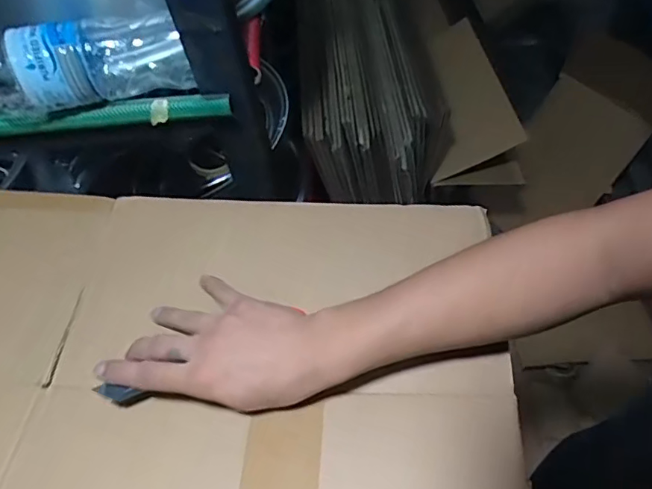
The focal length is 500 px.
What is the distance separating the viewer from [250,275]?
542 mm

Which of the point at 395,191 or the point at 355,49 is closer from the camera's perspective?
the point at 395,191

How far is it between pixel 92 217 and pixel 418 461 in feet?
1.296

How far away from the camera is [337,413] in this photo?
1.345 ft

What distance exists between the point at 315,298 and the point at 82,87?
0.304m

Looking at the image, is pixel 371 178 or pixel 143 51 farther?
pixel 371 178

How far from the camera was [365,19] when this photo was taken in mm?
1244

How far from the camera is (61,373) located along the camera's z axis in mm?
456

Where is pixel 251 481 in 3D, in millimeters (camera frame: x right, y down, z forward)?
(-54, 177, 385)

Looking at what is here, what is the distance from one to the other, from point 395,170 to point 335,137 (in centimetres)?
14.1

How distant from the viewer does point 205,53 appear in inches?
19.00

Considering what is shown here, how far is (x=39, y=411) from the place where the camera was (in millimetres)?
435

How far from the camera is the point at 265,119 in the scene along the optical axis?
1031 millimetres

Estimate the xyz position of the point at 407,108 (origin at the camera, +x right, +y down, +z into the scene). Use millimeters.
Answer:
(179, -294, 1064)

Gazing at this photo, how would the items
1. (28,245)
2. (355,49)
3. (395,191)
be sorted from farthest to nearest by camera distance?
(355,49), (395,191), (28,245)

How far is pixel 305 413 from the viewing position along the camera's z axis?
413 millimetres

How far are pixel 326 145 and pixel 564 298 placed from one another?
73.3 cm

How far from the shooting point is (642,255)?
0.313m

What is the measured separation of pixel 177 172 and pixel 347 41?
0.543 metres

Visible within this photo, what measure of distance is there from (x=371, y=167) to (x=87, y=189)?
52.9cm

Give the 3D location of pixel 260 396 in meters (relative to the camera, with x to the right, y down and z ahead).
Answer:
(-0.047, 0.114, 0.386)

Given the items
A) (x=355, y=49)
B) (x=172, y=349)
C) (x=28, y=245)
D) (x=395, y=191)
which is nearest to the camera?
(x=172, y=349)
